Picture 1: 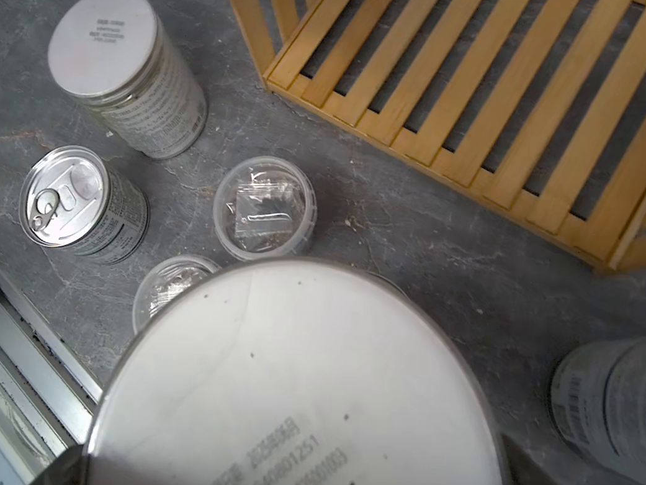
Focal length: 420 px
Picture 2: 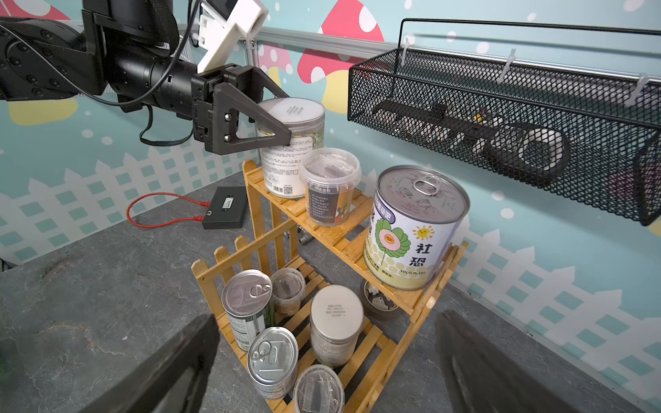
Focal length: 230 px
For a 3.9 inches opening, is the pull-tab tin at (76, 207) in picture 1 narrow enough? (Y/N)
Y
